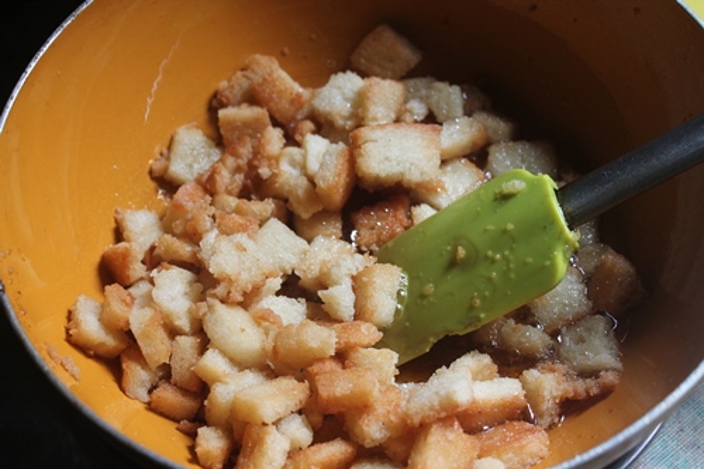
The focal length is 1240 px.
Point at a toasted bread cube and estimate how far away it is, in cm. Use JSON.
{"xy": [396, 154], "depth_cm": 35.6}
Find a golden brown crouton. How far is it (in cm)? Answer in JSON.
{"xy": [324, 455], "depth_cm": 30.4}
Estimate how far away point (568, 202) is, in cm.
32.2
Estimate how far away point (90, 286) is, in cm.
34.4
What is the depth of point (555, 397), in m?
0.323
